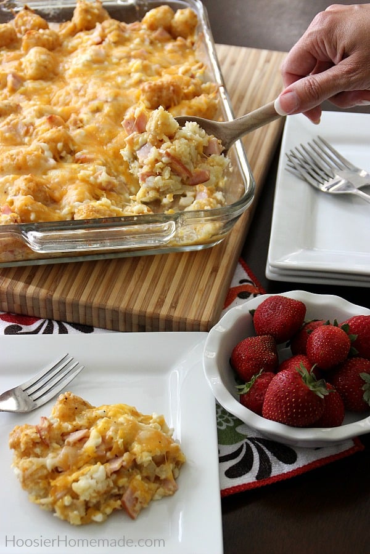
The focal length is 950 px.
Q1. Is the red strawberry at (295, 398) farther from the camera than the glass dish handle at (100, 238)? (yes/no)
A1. no

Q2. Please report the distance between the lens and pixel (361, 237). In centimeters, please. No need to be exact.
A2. roughly 78 centimeters

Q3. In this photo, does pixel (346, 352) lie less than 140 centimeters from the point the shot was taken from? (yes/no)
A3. yes

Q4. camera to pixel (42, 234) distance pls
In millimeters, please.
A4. roughly 713 millimeters

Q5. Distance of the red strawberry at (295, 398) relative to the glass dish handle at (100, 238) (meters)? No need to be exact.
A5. roughly 0.21 meters

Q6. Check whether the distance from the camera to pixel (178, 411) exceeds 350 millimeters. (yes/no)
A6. yes

